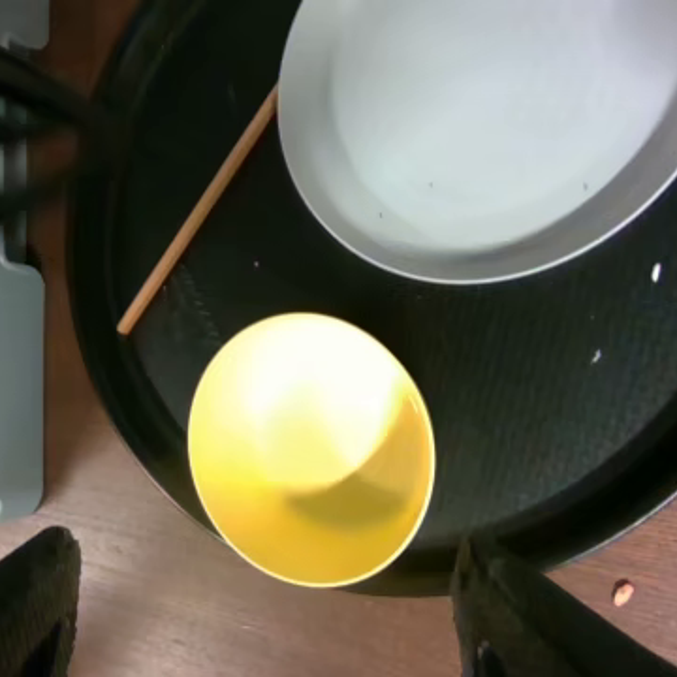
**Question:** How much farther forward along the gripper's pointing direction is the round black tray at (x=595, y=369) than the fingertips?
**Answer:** Looks like 6.2 in.

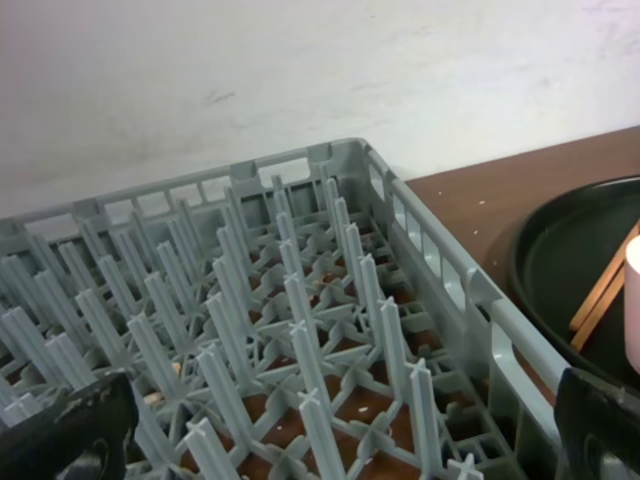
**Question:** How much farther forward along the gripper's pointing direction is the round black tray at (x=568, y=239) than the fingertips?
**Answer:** Looks like 12.7 in.

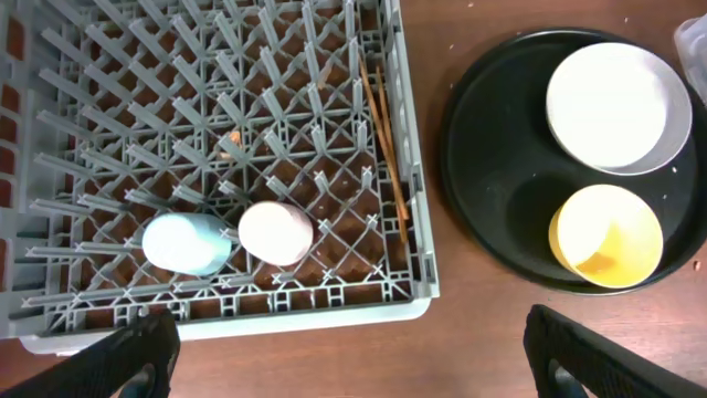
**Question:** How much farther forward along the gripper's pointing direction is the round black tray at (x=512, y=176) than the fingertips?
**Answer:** Looks like 14.8 in.

